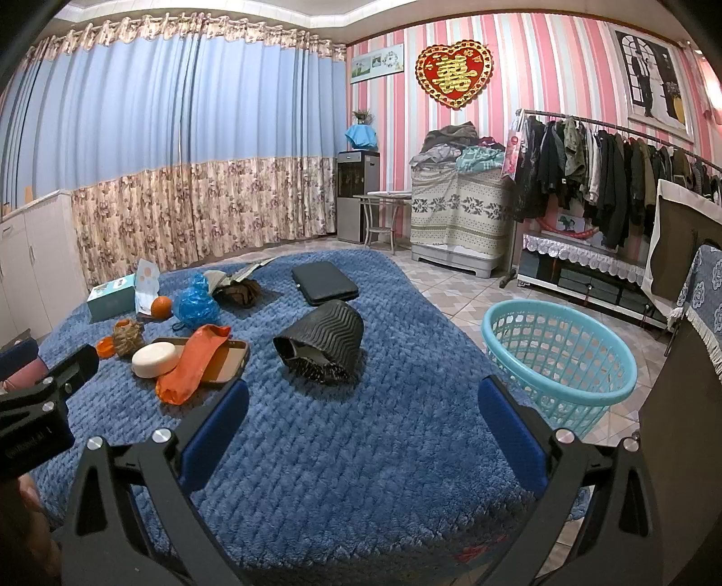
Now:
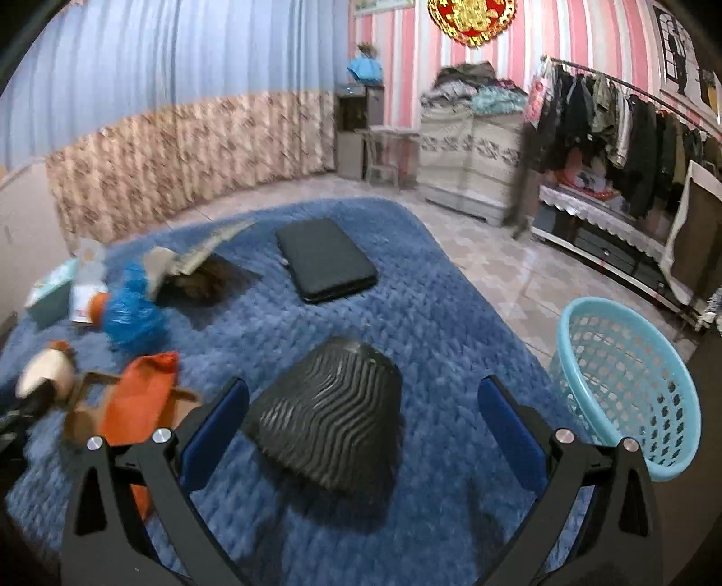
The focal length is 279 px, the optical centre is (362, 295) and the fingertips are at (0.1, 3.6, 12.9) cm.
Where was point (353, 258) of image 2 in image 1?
[343, 282]
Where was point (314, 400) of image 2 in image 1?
[318, 321]
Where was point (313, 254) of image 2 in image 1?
[317, 280]
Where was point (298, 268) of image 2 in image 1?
[306, 287]
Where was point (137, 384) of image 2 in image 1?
[204, 338]
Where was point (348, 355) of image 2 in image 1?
[337, 306]
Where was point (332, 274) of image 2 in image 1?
[329, 289]
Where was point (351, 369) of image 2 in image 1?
[338, 310]
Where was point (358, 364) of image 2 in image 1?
[342, 309]
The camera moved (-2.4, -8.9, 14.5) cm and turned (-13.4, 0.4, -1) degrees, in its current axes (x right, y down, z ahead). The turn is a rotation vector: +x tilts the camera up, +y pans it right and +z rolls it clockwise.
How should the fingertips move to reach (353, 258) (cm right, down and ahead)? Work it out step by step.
Same point in image 1: (343, 282)
Lens distortion: small
With the camera's turn undone = (343, 282) rotated by (13.4, -0.4, 1) degrees = (341, 214)
Parallax in y = 214 - 258 = -44 px
Pixels from centre = 214 - 295 = -81 px
Depth = (focal length * move down - pixels from centre * move ahead) / parallax = (279 * (-8.9) - (-81) * 14.5) / (-44) = (-2483.1 - (-1174.5)) / (-44) = -1308.6 / (-44) = 29.7 cm
Right of the camera = (x - centre x) * depth / focal length = (353 - 362) * 29.7 / 279 = -1.0 cm
Down from the camera = (y - centre y) * depth / focal length = (258 - 295) * 29.7 / 279 = -3.9 cm
Offset = (right, down, depth) - fingertips = (-1.0, -3.9, 29.7) - (0.1, 3.6, 12.9) = (-1.1, -7.5, 16.8) cm
Would closing now pinch that exact spot? no
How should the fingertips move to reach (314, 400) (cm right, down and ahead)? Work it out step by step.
Same point in image 1: (318, 321)
Lens distortion: small
With the camera's turn undone = (318, 321) rotated by (13.4, -0.4, 1) degrees = (316, 255)
Parallax in y = 255 - 400 = -145 px
Pixels from centre = 255 - 295 = -40 px
Depth = (focal length * move down - pixels from centre * move ahead) / parallax = (279 * (-8.9) - (-40) * 14.5) / (-145) = (-2483.1 - (-580)) / (-145) = -1903.1 / (-145) = 13.1 cm
Right of the camera ~ -2.4 cm
Down from the camera ~ 5.3 cm
Offset = (right, down, depth) - fingertips = (-2.4, 5.3, 13.1) - (0.1, 3.6, 12.9) = (-2.5, 1.7, 0.2) cm
Would closing now pinch that exact spot? maybe
